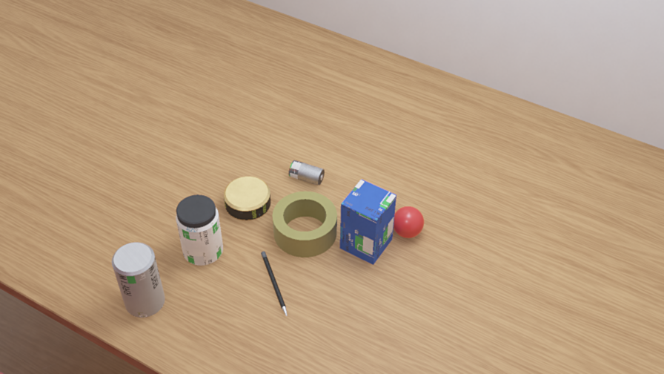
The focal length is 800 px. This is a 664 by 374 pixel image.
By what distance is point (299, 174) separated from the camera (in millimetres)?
1516

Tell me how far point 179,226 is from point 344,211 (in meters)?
0.274

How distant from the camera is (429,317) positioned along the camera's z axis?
1328mm

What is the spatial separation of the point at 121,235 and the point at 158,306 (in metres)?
0.188

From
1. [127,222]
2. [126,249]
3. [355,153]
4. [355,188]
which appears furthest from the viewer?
[355,153]

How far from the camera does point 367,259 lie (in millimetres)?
1399

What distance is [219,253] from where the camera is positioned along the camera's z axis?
1.398 m

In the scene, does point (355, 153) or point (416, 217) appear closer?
point (416, 217)

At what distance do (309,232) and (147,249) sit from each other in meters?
0.280

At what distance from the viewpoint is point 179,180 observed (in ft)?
5.038

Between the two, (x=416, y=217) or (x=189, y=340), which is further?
(x=416, y=217)

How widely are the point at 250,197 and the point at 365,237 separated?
9.35 inches

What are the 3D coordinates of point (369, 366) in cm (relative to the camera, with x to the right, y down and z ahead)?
(5.9, 28.1, 126.5)

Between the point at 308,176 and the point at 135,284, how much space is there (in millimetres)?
406

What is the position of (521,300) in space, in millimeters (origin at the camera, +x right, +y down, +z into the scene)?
(318, 190, 1353)

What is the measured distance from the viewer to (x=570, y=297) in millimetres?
1358

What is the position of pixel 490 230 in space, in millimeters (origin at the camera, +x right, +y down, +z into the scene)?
(286, 78, 1457)

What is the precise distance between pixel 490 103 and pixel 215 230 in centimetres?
67.8

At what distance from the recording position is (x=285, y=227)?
1.395 metres

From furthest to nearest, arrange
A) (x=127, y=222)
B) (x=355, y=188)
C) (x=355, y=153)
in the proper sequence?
(x=355, y=153), (x=127, y=222), (x=355, y=188)

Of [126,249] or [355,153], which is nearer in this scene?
[126,249]

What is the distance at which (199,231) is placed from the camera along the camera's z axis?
132.6 centimetres

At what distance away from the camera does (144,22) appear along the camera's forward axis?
1.881 metres
